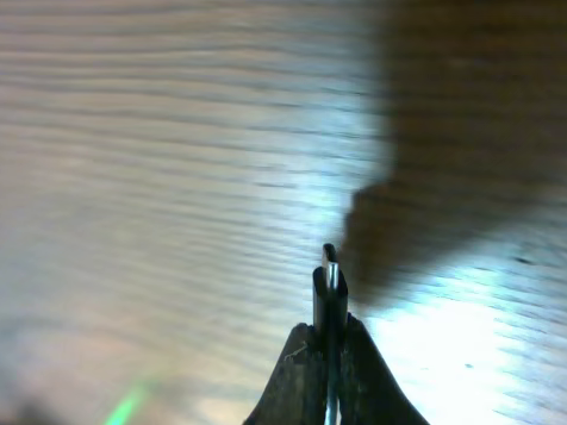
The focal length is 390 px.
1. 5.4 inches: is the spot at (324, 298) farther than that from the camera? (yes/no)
no
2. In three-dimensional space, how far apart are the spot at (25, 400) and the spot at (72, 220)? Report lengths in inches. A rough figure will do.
9 inches
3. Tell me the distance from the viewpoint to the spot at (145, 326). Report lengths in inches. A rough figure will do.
6 inches
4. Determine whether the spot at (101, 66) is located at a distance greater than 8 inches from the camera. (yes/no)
no
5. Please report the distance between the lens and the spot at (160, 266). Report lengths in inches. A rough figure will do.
5 inches
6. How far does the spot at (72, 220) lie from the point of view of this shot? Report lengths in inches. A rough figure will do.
5 inches
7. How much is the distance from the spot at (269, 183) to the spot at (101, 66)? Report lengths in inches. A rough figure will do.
2 inches
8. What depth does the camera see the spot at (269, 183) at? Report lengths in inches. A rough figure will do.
4 inches
